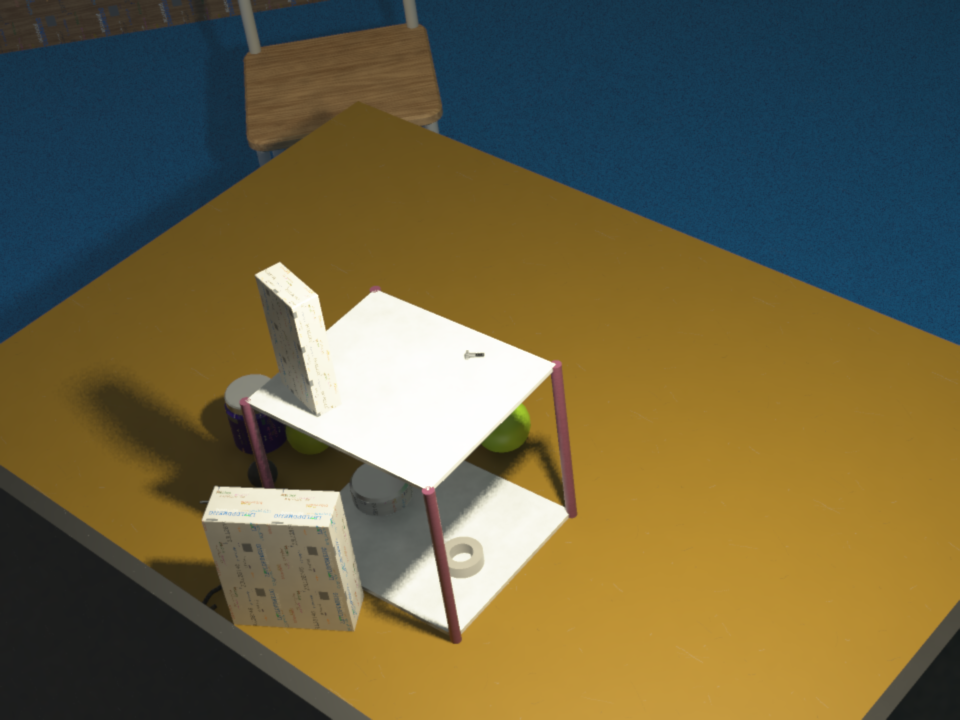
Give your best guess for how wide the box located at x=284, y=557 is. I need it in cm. 18
